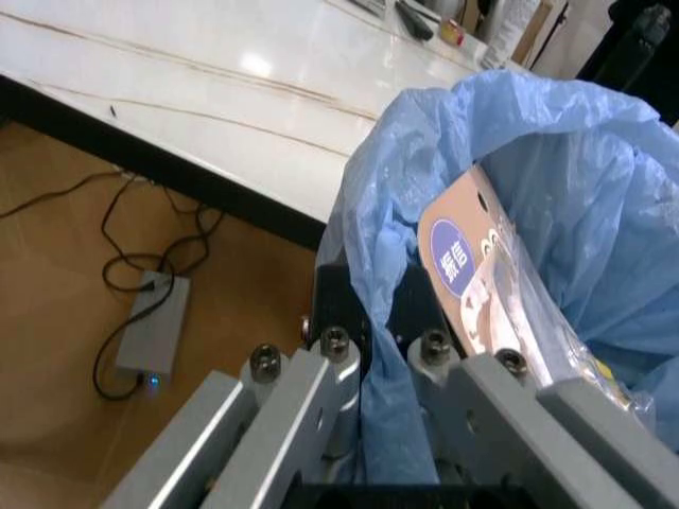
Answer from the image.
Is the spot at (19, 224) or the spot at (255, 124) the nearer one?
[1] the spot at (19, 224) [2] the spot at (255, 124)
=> [2]
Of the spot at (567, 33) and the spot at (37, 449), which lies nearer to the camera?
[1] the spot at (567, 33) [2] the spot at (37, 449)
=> [2]
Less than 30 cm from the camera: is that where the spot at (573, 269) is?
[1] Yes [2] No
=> [1]
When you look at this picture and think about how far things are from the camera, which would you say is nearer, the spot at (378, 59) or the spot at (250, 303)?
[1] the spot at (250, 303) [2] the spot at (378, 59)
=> [2]
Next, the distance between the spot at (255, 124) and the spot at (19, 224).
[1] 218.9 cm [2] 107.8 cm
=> [2]
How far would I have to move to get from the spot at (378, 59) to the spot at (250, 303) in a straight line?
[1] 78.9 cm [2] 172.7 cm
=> [1]
